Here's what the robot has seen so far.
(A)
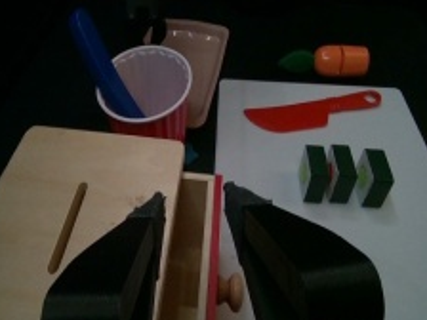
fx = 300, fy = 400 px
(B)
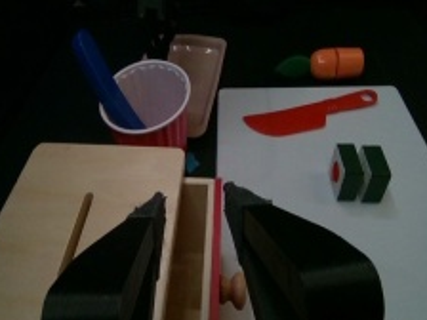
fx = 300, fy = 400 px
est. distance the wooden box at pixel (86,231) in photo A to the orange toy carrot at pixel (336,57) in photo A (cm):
39.6
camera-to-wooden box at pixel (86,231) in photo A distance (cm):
20.6
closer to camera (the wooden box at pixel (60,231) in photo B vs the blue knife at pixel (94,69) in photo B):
wooden box
